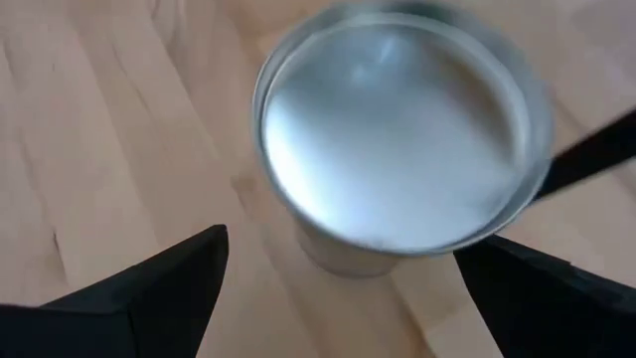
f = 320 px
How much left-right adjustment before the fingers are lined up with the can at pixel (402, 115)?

Right by 0.4 inches.

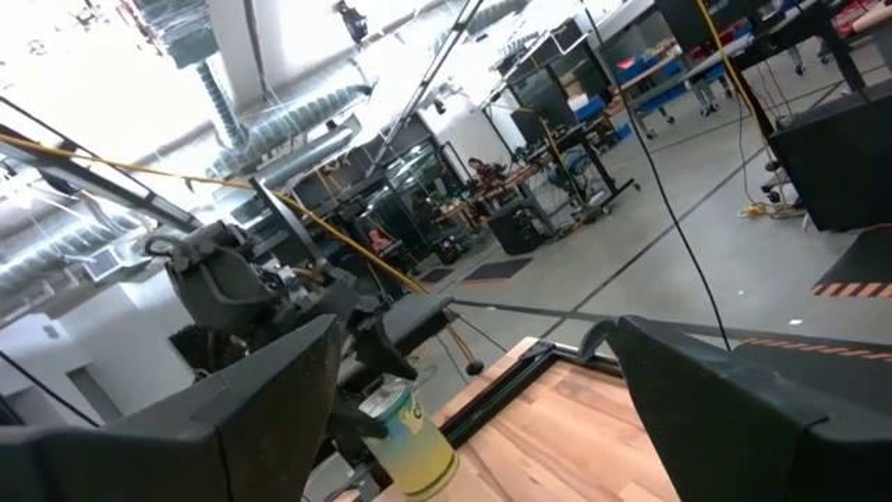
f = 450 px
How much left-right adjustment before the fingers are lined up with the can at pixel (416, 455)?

Left by 1.4 inches.

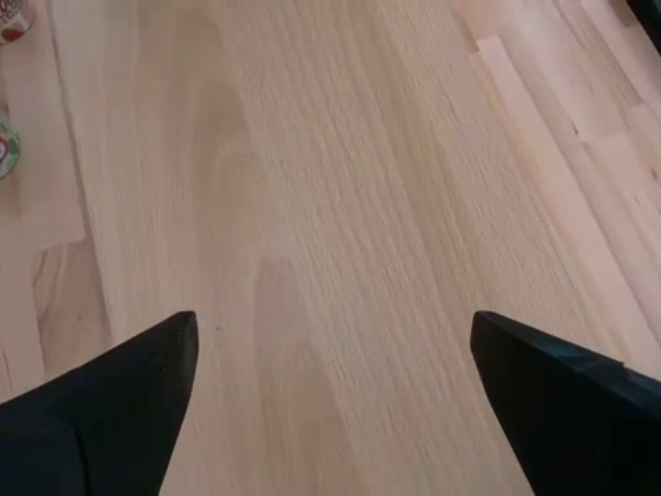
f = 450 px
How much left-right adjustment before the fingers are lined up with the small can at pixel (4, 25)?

Left by 10.5 inches.

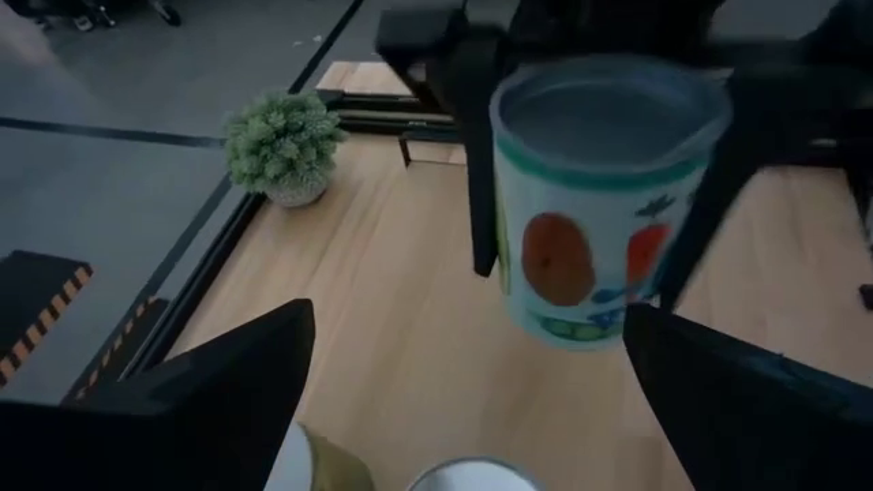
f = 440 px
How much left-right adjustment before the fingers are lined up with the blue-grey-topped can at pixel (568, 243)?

Right by 1.1 inches.

